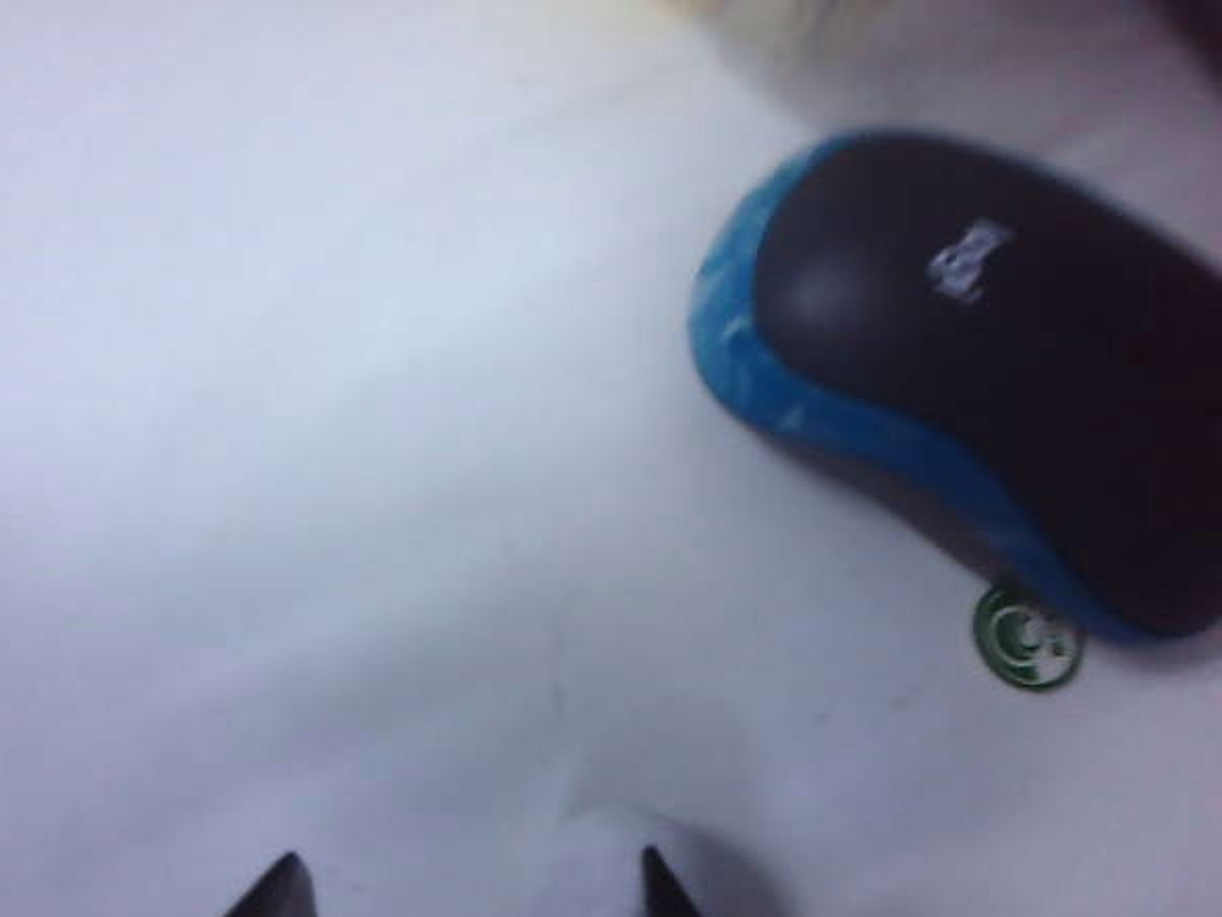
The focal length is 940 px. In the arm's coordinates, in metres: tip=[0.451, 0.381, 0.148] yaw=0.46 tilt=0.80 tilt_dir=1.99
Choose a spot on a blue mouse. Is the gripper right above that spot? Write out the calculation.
Blue mouse: at (920, 306)
Where the gripper would land: (498, 817)
Gap right in the image ≈ 0.054 m
Gap up in the image ≈ 0.069 m
Image right, in the arm's axes = (cos(yaw), sin(yaw)) = (cos(0.46), sin(0.46)) = (0.896, 0.444)
Image up, in the arm's axes = (-sin(yaw), cos(yaw)) = (-0.444, 0.896)
Move = gap right × image right + gap up × image up = 0.054 × (0.896, 0.444) + 0.069 × (-0.444, 0.896) = (0.018, 0.086) m
New position = tip + move = (0.451, 0.381) + (0.018, 0.086) = (0.469, 0.467) m
Distance to move = √(0.018² + 0.086²) = 0.088 m
Lined up (within 0.02 m)? 0.088 ≥ 0.02, so no
